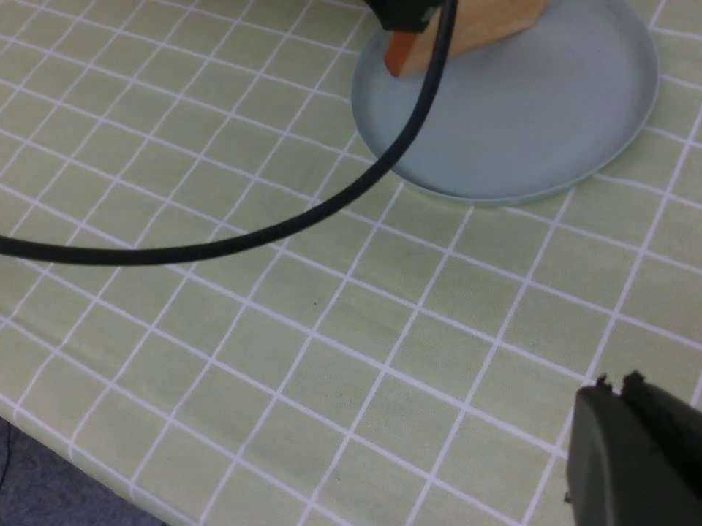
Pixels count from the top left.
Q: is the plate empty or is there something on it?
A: there's something on it, so it isn't empty.
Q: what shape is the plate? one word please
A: round
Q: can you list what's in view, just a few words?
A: plate, orange-brown object, black cable, checked tablecloth, gripper
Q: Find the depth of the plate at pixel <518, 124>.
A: The plate at pixel <518, 124> sits about 410 mm away.
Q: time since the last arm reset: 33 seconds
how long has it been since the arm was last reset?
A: it's been 33 seconds since the last reset.
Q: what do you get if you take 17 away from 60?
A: 60 minus 17 is 43.
